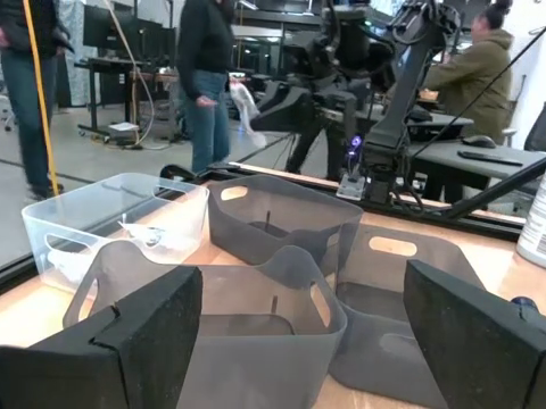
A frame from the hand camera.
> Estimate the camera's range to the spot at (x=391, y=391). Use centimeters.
29.9
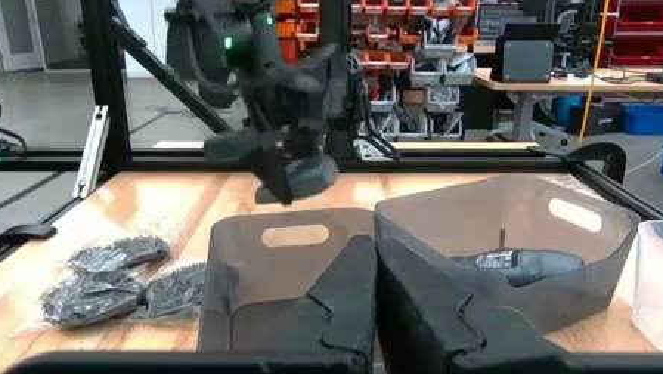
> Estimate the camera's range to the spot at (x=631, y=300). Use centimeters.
42.0
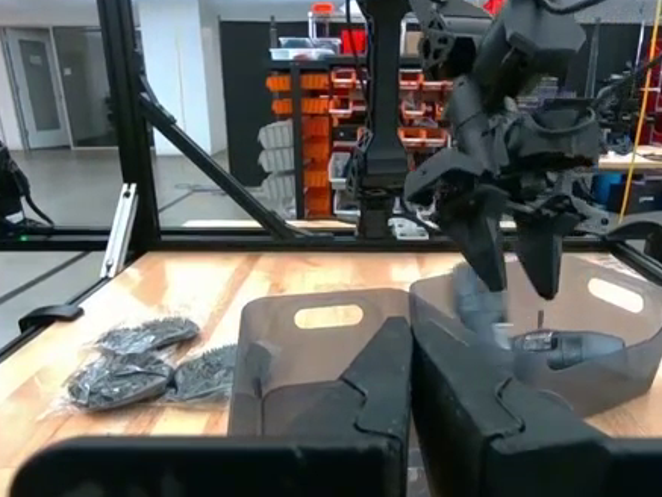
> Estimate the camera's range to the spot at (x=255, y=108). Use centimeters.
367.9
